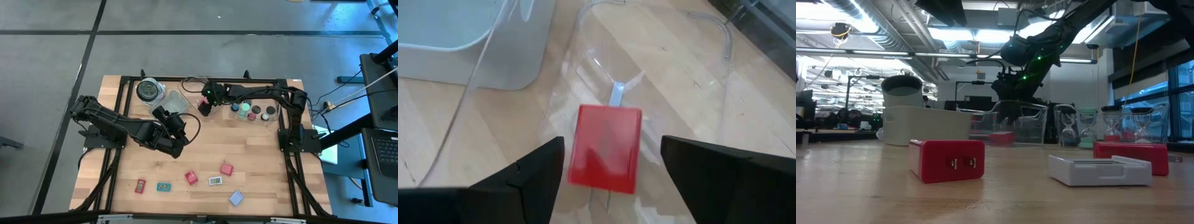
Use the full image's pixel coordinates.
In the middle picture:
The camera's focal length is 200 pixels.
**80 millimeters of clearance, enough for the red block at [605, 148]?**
Yes.

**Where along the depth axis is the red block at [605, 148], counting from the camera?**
5.4 inches.

